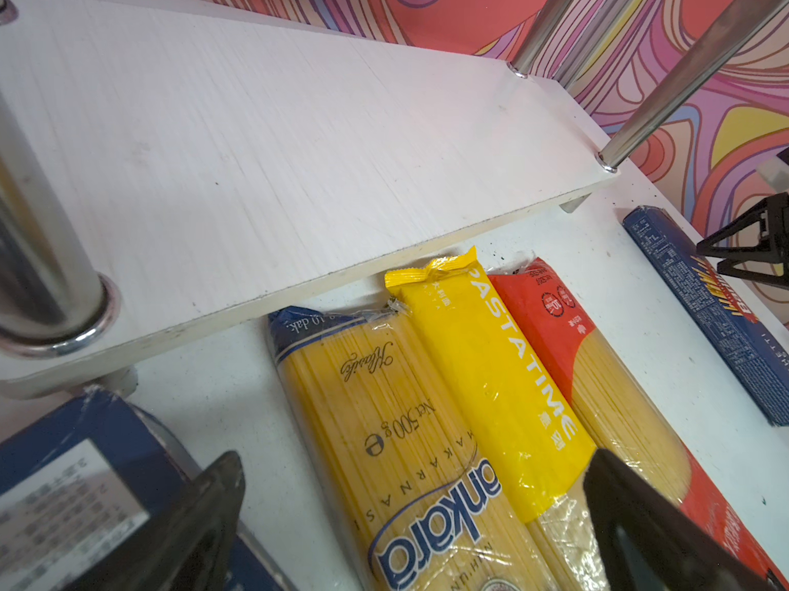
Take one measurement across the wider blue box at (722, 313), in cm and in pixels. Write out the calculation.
Actual span ≈ 5.8 cm
Edge pixels: (702, 329), (741, 299)
Apparent span = √((741 - 702)² + (329 - 299)²) = 49 px
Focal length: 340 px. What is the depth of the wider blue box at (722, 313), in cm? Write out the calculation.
Depth = focal length · actual span / apparent span = 340 · 5.8 / 49 = 40.2 cm
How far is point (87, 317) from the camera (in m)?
0.109
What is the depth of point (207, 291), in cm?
13.5
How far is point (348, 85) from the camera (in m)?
0.259
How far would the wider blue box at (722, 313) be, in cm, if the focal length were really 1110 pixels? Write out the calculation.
Depth = focal length · actual span / apparent span = 1110 · 5.8 / 49 = 131.4 cm
